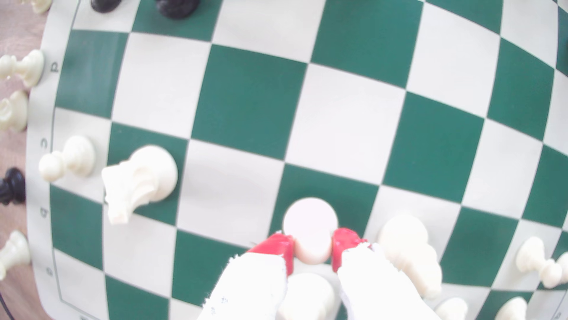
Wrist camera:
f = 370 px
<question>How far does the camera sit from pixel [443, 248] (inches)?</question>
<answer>5.6</answer>
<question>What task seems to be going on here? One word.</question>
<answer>Chess</answer>
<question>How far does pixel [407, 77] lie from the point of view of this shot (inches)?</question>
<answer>5.1</answer>
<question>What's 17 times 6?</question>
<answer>It's 102</answer>
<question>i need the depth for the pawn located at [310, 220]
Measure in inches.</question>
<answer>4.7</answer>
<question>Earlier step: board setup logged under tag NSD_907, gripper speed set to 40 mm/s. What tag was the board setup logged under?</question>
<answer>NSD_907</answer>
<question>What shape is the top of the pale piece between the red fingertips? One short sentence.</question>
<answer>It's round.</answer>
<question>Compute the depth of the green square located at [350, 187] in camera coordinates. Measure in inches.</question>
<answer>5.4</answer>
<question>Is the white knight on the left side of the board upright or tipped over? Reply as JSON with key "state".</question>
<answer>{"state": "upright"}</answer>
